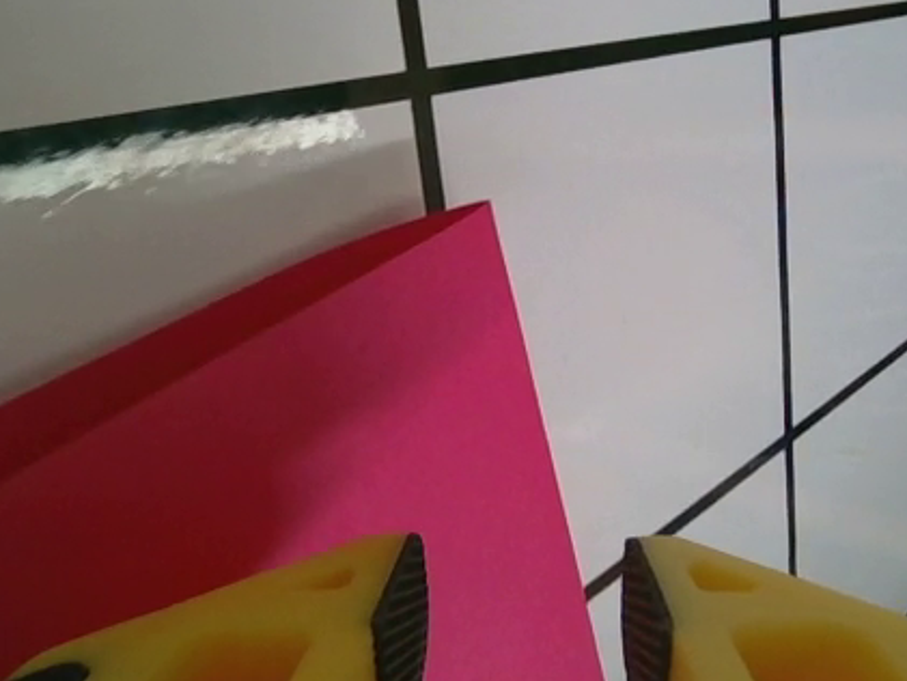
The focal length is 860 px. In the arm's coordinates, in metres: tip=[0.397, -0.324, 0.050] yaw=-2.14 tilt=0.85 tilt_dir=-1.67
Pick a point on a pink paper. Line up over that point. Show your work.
Pink paper: pixel (371, 408)
Where the gripper would land: (377, 504)
Offset right in the picture ~ -0.001 m
Offset up in the picture ~ 0.014 m
Picture right, in the arm's axes = (cos(yaw), sin(yaw)) = (cos(-2.14), sin(-2.14)) = (-0.539, -0.842)
Picture up, in the arm's axes = (-sin(yaw), cos(yaw)) = (0.842, -0.539)
Move = offset right * picture right + offset up * picture up = -0.001 * (-0.539, -0.842) + 0.014 * (0.842, -0.539) = (0.012, -0.007) m
Goal = tip + move = (0.397, -0.324) + (0.012, -0.007) = (0.409, -0.331) m
Length of the move = sqrt(0.012**2 + (-0.007)**2) = 0.014 m
Lined up to begin with (within 0.02 m)? 0.014 < 0.02, so yes
